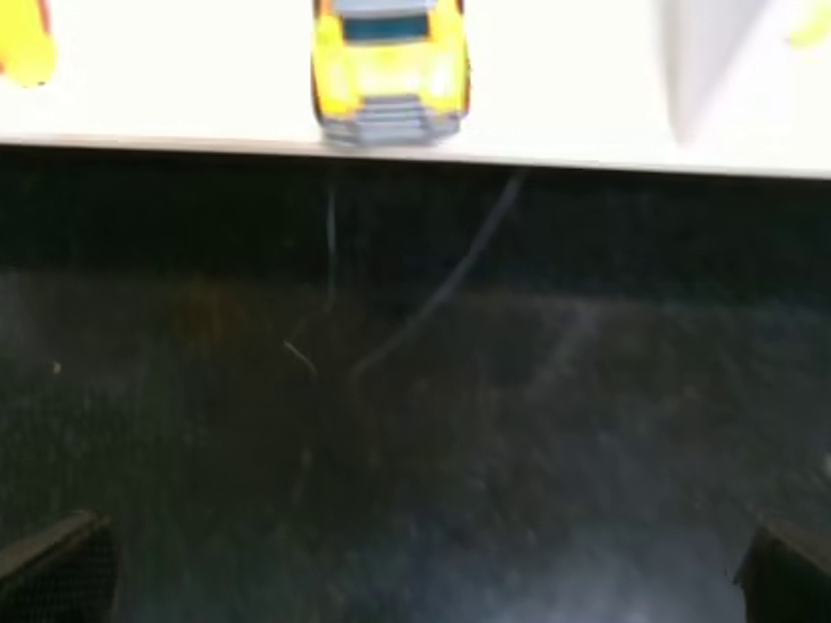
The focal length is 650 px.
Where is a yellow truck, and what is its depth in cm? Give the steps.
Pixel: (389, 73)
Opposite edges: (313, 73), (469, 73)
Size in the image = 469 - 313 = 156 px
Physical size ≈ 5.7 cm
Distance from the camera = focal length × physical size / size in the image = 650 × 5.7 / 156 = 23.8 cm
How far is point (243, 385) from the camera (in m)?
0.343
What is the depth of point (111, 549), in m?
0.097
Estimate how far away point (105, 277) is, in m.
0.364
